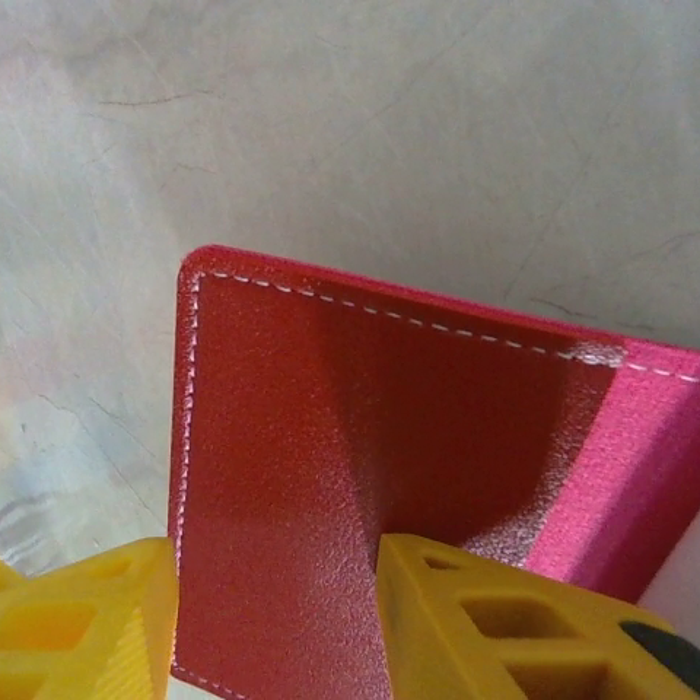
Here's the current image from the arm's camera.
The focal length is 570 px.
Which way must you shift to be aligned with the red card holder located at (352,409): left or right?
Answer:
right
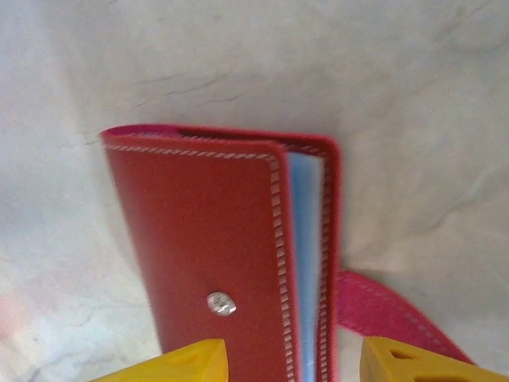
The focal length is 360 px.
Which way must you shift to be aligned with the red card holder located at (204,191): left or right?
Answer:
left
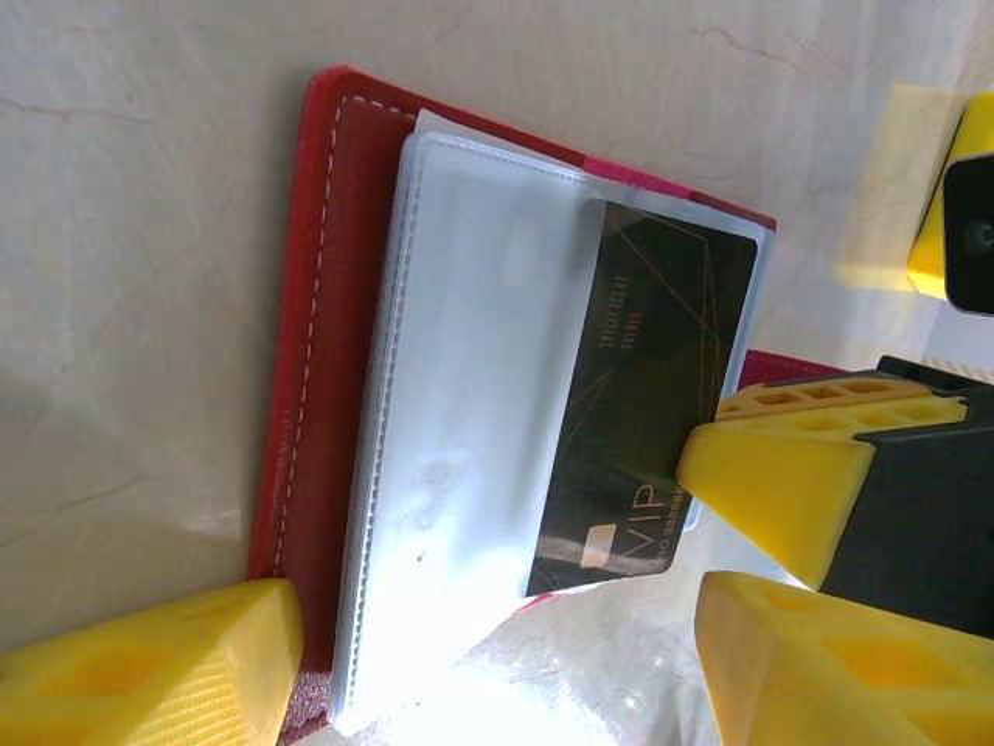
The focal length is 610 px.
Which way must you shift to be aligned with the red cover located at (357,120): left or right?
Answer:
left
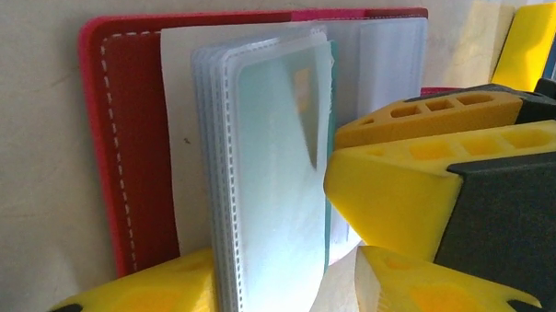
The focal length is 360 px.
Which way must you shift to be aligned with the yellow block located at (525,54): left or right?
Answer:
right
